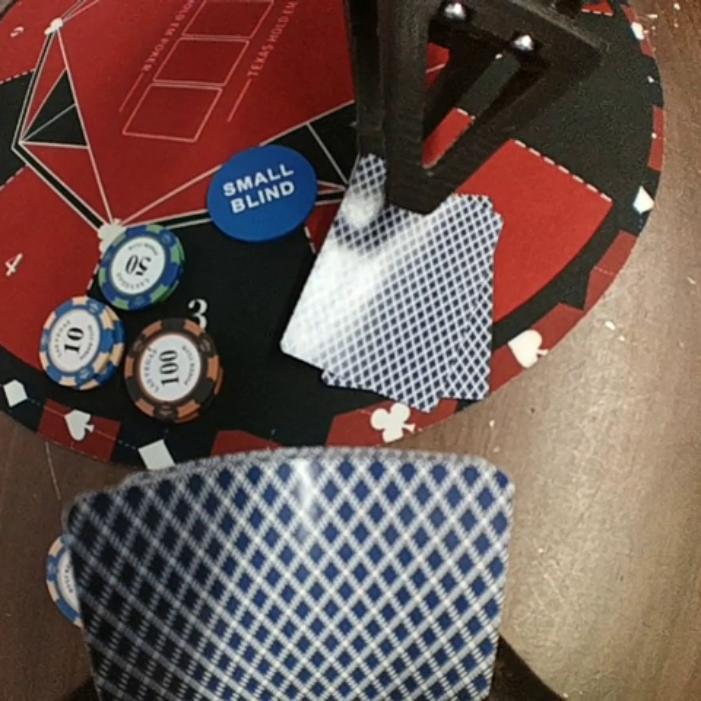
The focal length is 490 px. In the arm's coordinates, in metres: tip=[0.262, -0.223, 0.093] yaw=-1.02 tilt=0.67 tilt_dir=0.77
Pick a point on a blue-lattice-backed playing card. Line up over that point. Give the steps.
Blue-lattice-backed playing card: pixel (311, 573)
Where the gripper would land: (314, 619)
Gap right in the picture ≈ 0.005 m
Gap up in the picture ≈ 0.018 m
Picture right, in the arm's axes = (cos(yaw), sin(yaw)) = (cos(-1.02), sin(-1.02)) = (0.523, -0.852)
Picture up, in the arm's axes = (-sin(yaw), cos(yaw)) = (0.852, 0.523)
Move = gap right · picture right + gap up · picture up = 0.005 · (0.523, -0.852) + 0.018 · (0.852, 0.523) = (0.018, 0.005) m
Goal = tip + move = (0.262, -0.223) + (0.018, 0.005) = (0.280, -0.218) m
Distance to move = √(0.018² + 0.005²) = 0.019 m
Lined up to begin with (within 0.02 m)? 0.019 < 0.02, so yes
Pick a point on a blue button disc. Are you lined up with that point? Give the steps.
Blue button disc: pixel (262, 193)
Where the gripper would land: (314, 619)
Gap right in the picture ≈ -0.036 m
Gap up in the picture ≈ 0.146 m
Picture right, in the arm's axes = (cos(yaw), sin(yaw)) = (cos(-1.02), sin(-1.02)) = (0.523, -0.852)
Picture up, in the arm's axes = (-sin(yaw), cos(yaw)) = (0.852, 0.523)
Move = gap right · picture right + gap up · picture up = -0.036 · (0.523, -0.852) + 0.146 · (0.852, 0.523) = (0.106, 0.107) m
Goal = tip + move = (0.262, -0.223) + (0.106, 0.107) = (0.368, -0.116) m
Distance to move = √(0.106² + 0.107²) = 0.151 m
Lined up (within 0.02 m)? 0.151 ≥ 0.02, so no
